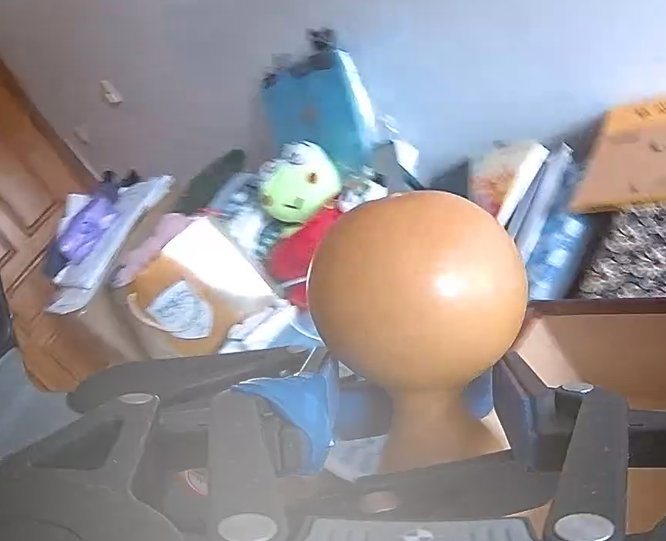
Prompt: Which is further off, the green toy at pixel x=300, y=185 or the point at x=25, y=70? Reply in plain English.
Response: The point at x=25, y=70 is further.

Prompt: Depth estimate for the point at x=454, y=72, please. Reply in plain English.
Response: The depth is 731 mm.

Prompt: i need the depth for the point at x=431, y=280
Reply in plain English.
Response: 104 mm.

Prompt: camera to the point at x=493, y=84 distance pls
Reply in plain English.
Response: Approximately 705 mm.

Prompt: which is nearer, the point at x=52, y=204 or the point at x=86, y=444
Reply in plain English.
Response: The closer one is the point at x=86, y=444.

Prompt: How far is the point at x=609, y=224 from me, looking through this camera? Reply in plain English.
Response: Its depth is about 507 mm.

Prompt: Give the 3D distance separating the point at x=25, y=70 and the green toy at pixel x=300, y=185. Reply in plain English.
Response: Just about 1782 mm.

